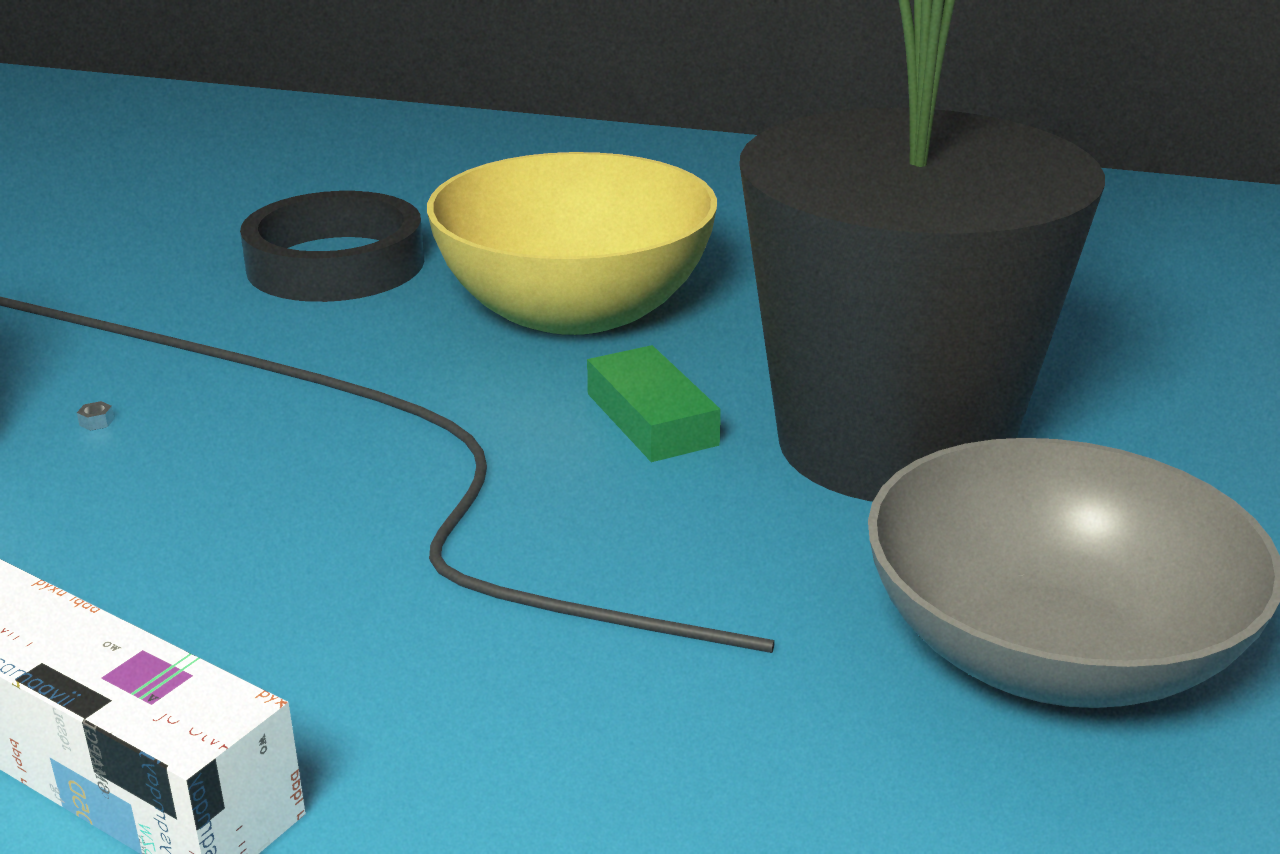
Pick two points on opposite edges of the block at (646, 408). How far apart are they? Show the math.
True size: about 3.8 cm
Edges: (622, 431), (683, 374)
Size in pixels = sqrt((683 - 622)^2 + (431 - 374)^2) = 83 px
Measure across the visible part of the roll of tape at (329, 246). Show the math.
True size: about 9.2 cm
Edges: (243, 253), (422, 239)
Size in pixels = sqrt((422 - 243)^2 + (253 - 239)^2) = 180 px
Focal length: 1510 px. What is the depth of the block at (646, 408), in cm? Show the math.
Depth = focal length * true size / size in pixels = 1510 * 3.8 / 83 = 69.1 cm
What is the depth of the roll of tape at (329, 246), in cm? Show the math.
Depth = focal length * true size / size in pixels = 1510 * 9.2 / 180 = 77.2 cm
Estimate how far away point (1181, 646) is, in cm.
51.0
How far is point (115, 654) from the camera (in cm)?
44.8
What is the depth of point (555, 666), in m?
0.514
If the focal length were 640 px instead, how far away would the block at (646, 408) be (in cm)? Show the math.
Depth = focal length * true size / size in pixels = 640 * 3.8 / 83 = 29.3 cm
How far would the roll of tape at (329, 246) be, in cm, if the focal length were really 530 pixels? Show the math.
Depth = focal length * true size / size in pixels = 530 * 9.2 / 180 = 27.1 cm
